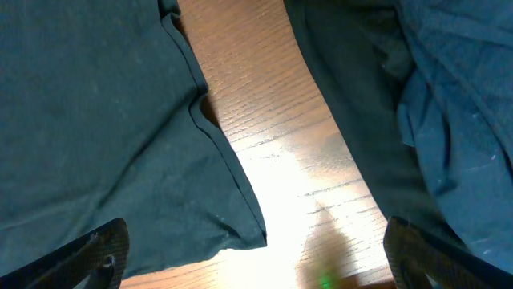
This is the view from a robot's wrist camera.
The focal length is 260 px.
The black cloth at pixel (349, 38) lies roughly 18.6 centimeters from the fingertips.
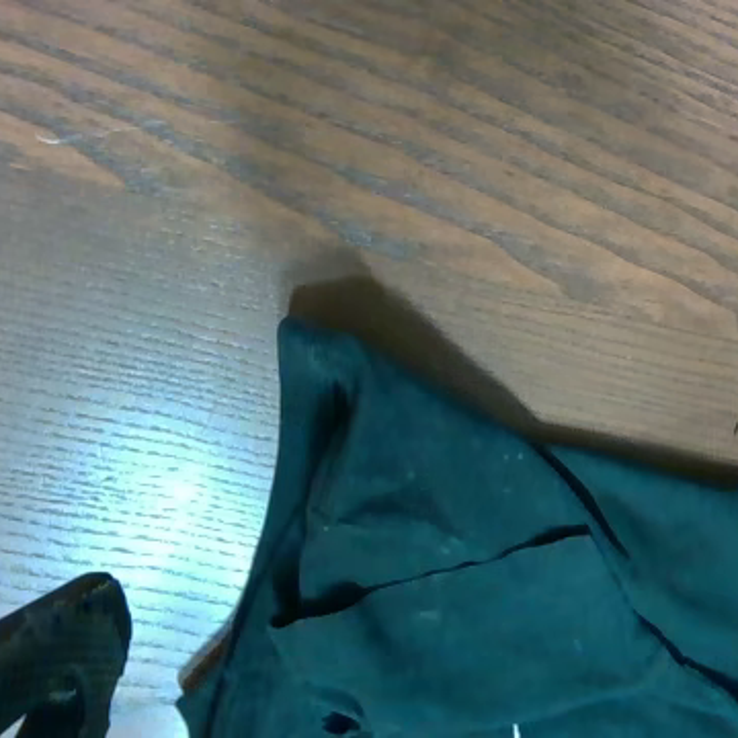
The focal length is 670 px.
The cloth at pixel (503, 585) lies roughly 16.5 centimeters from the fingertips.
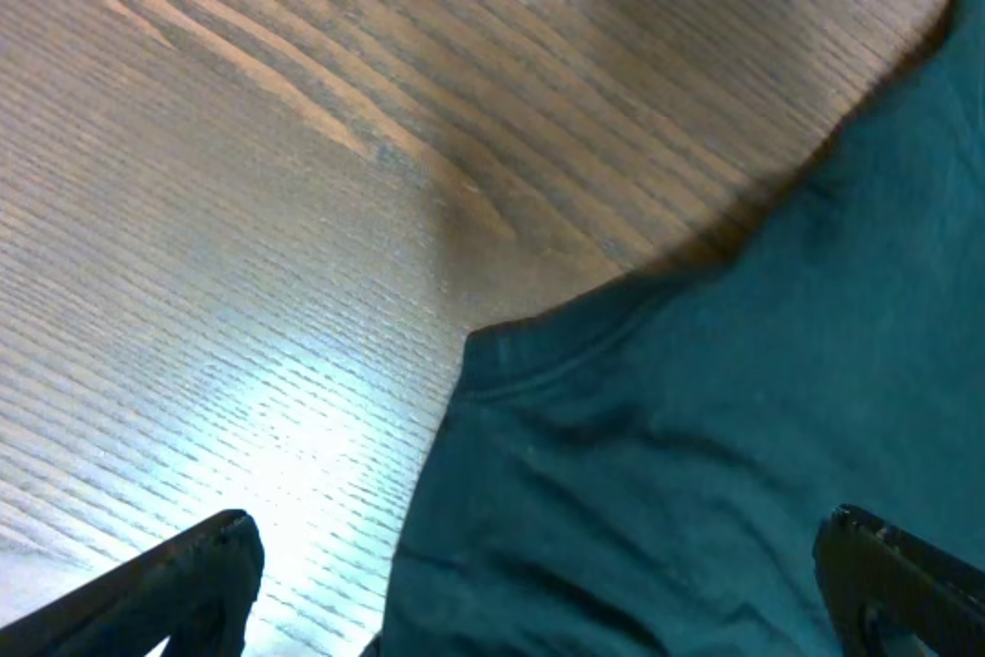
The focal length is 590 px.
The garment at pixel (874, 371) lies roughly 21.6 centimeters from the fingertips.
